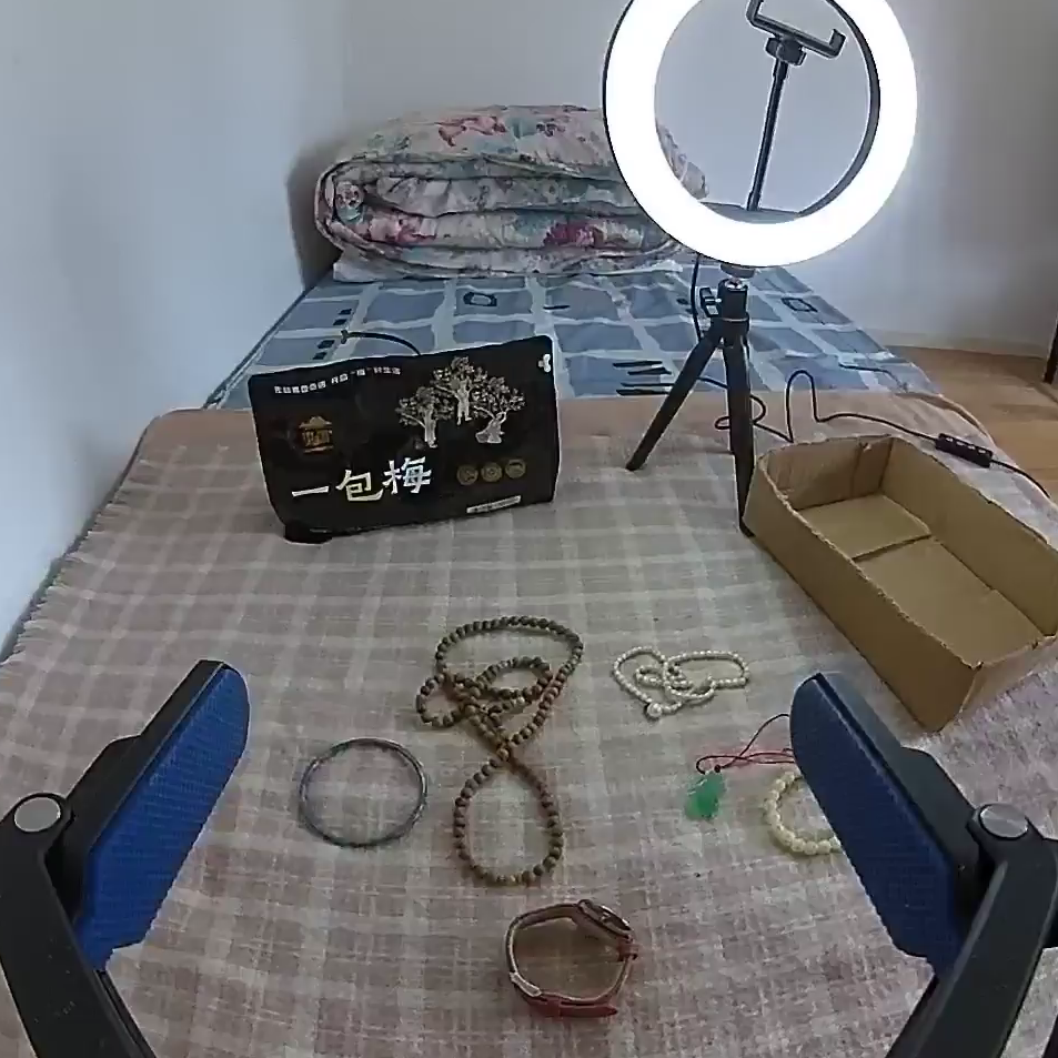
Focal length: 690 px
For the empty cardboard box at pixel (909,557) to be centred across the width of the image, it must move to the left.
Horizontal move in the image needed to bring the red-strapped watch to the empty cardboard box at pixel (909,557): right.
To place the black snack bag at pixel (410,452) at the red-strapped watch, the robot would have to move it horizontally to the right in the image.
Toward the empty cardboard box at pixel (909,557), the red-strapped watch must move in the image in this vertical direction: up.
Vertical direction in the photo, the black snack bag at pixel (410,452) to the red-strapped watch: down.
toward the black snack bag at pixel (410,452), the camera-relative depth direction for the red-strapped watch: farther
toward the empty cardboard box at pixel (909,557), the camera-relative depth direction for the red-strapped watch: farther
